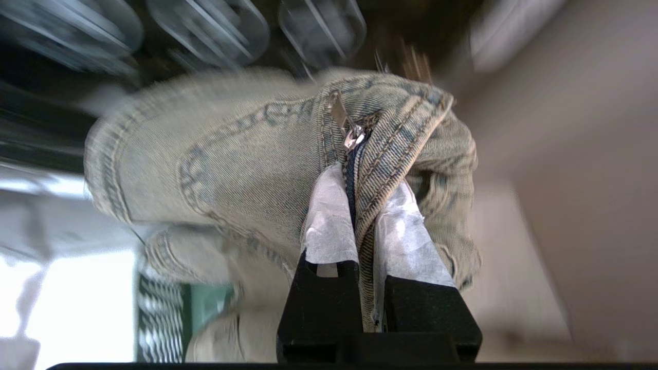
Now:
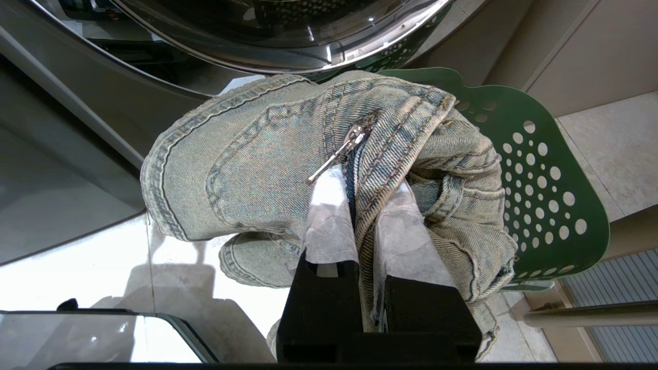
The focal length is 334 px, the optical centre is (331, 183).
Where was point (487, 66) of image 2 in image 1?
hidden
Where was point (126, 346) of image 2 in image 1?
out of view
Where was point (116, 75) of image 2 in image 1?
out of view
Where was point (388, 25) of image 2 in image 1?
hidden
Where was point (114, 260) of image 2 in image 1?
out of view
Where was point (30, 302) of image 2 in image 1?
out of view
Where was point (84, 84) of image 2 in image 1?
out of view
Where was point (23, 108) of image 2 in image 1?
out of view
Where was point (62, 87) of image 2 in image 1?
out of view
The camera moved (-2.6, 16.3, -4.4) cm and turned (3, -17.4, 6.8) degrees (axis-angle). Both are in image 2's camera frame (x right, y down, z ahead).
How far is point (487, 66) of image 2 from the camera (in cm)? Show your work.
Same point in image 1: hidden, so can't triangulate
Depth ≈ 55.3 cm
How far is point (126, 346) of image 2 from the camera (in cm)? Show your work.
Same point in image 1: out of view, so can't triangulate
Depth ≈ 39.3 cm
